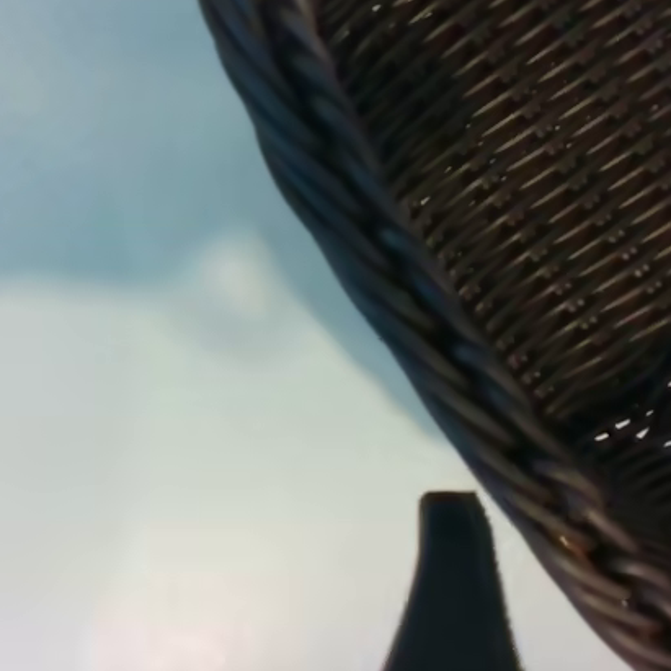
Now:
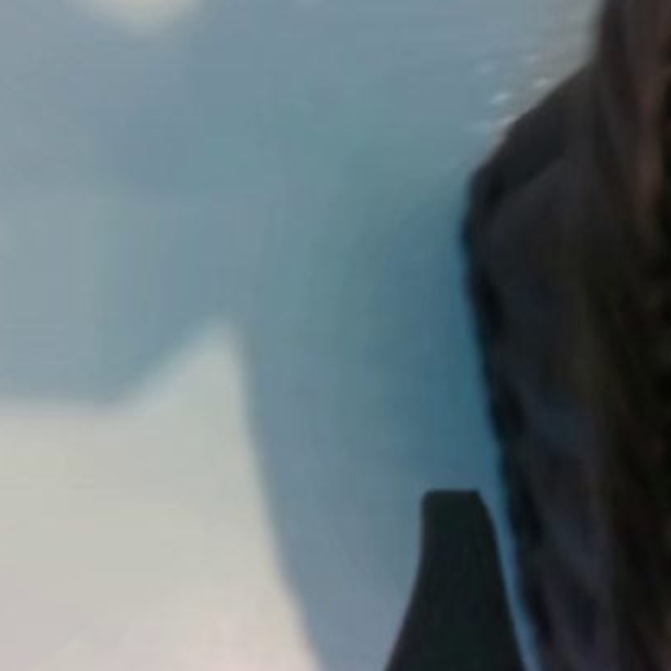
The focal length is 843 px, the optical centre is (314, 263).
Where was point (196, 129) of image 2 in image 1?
out of view
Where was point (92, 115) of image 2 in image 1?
out of view
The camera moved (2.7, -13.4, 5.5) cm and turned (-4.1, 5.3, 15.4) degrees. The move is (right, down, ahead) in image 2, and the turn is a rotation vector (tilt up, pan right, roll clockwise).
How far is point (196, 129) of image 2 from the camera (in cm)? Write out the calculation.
In image 1: out of view, so can't triangulate
Depth ≈ 20.8 cm
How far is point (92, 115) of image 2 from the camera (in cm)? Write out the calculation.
In image 1: out of view, so can't triangulate
Depth ≈ 19.8 cm
